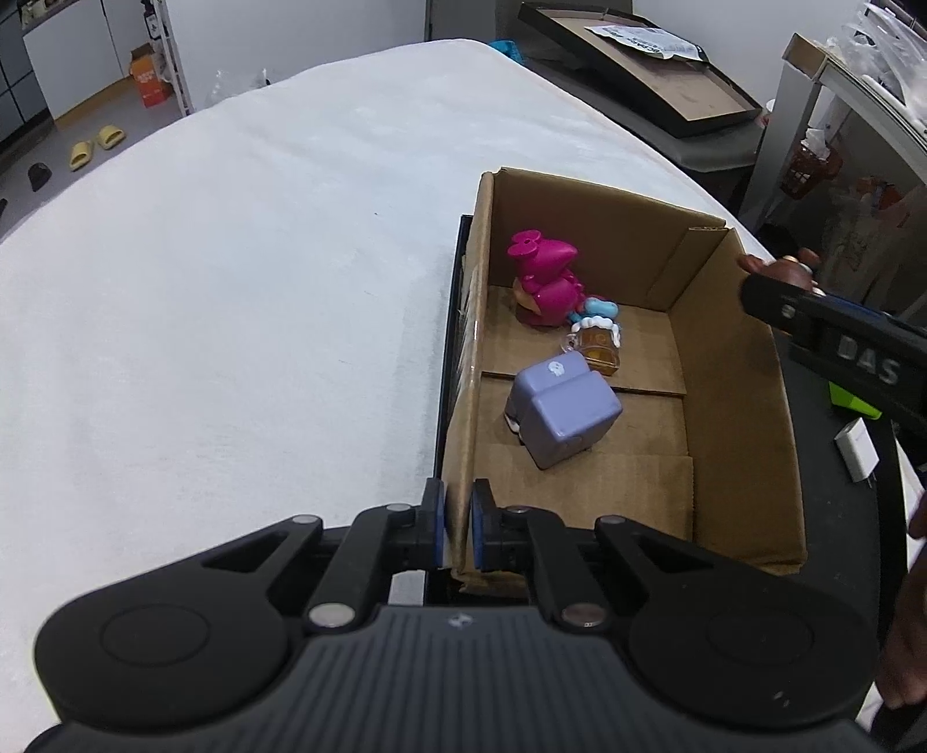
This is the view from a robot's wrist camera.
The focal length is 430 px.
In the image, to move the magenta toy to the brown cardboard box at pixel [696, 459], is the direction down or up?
Down
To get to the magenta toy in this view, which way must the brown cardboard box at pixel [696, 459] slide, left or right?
Left
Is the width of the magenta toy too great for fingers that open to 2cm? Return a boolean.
True
